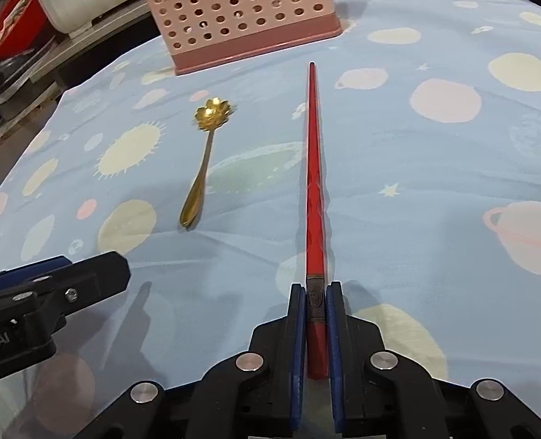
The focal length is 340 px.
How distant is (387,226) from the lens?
14.3 cm

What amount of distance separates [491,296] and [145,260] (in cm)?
16.6

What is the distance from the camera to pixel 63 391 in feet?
0.452

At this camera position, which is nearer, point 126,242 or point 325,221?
point 325,221

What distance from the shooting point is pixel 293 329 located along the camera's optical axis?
0.091 m

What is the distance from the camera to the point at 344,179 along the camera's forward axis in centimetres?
16.9

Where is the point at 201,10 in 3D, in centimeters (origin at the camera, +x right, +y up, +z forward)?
(-7.5, 20.5, 29.0)

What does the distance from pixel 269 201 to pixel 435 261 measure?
0.286 ft

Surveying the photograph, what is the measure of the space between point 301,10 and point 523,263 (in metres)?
0.291

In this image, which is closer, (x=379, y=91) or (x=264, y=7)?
(x=379, y=91)

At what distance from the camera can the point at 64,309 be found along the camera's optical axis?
0.109 metres

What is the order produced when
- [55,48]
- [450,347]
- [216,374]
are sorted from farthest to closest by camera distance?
[55,48] → [450,347] → [216,374]

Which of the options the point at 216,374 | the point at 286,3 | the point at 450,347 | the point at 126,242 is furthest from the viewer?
the point at 286,3

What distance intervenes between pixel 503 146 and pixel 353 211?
0.306 feet

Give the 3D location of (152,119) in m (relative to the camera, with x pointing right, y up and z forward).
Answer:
(-0.106, 0.087, 0.283)

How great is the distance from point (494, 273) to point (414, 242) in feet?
0.121

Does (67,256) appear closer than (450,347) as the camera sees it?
No

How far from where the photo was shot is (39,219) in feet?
0.813

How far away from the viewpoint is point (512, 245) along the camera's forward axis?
117 mm

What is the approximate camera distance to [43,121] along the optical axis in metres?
0.668

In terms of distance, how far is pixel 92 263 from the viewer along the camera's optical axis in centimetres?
13.2

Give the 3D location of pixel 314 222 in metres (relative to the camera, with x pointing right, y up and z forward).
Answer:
(0.019, -0.001, 0.147)

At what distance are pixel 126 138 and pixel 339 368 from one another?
0.885ft
